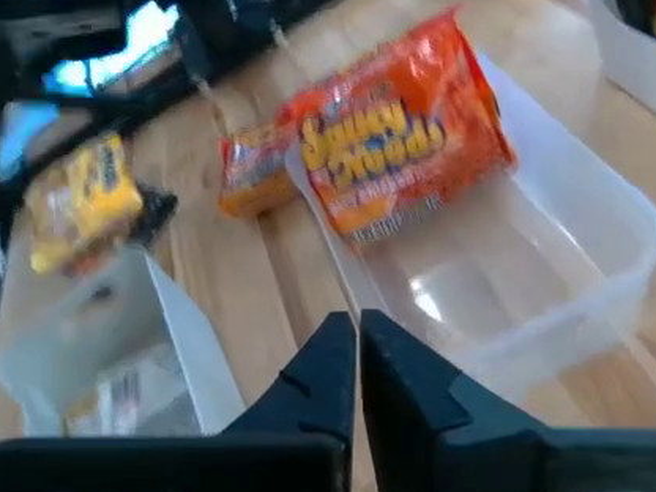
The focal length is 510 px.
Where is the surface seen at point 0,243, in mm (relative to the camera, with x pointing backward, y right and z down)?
(-623, -412, -3)

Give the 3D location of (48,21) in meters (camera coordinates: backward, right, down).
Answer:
(-0.211, -0.119, -0.096)

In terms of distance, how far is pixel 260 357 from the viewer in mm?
361

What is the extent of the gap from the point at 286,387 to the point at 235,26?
0.598 m

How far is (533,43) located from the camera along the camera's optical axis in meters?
0.418

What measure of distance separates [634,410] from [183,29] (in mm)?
599

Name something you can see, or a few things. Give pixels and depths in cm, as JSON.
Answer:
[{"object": "red noodle packet", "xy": [402, 125], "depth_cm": 30.9}]

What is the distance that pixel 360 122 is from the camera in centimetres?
31.1

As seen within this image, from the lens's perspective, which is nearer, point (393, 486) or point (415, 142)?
point (393, 486)

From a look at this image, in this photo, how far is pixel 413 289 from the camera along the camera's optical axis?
339 mm

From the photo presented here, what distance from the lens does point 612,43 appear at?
1.083 ft

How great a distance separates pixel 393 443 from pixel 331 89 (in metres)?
0.273

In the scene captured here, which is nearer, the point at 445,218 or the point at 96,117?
the point at 445,218

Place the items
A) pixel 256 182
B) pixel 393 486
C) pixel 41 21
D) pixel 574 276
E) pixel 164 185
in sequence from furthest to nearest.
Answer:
pixel 164 185 > pixel 256 182 > pixel 574 276 > pixel 41 21 > pixel 393 486

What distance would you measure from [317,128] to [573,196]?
166 mm

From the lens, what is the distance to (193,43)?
2.015ft

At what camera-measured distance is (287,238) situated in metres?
0.415

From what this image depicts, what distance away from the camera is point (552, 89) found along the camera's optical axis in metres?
0.383
